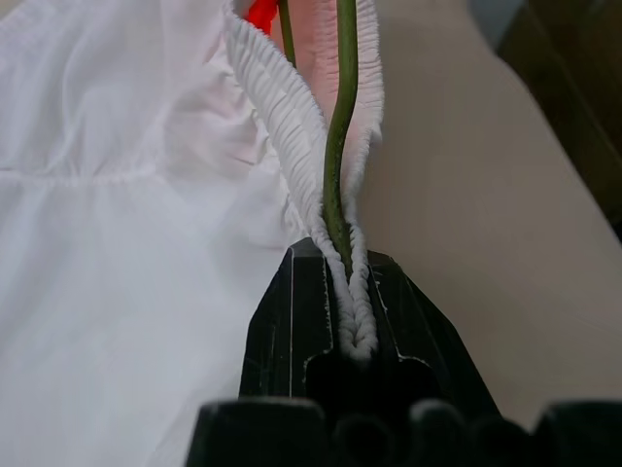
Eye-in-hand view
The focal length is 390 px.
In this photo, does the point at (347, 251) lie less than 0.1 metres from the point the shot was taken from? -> yes
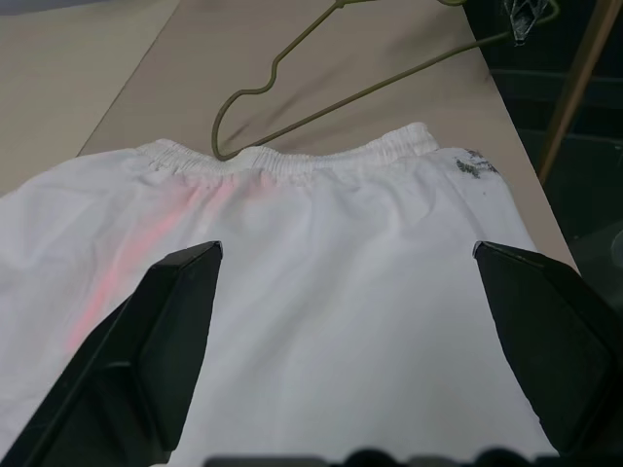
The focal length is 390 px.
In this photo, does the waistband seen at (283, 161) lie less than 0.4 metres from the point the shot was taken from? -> yes
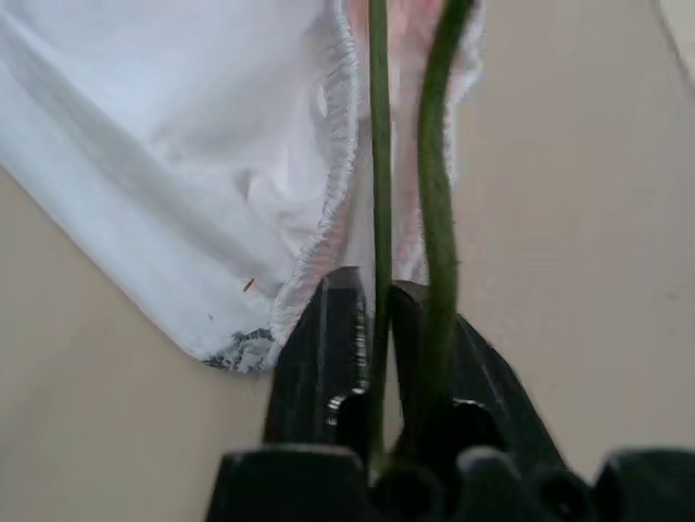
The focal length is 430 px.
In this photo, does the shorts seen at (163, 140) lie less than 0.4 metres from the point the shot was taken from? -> yes
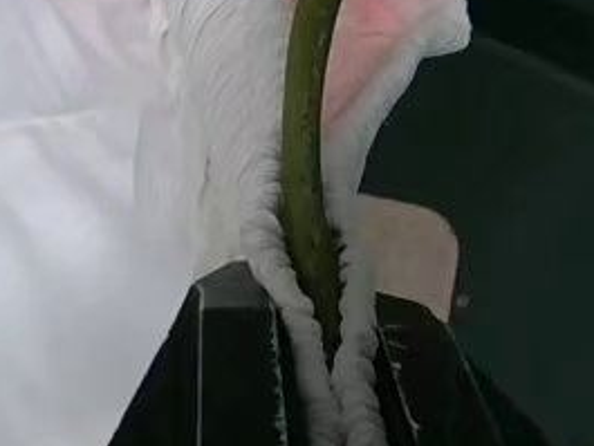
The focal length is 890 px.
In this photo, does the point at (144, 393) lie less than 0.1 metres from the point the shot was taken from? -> yes
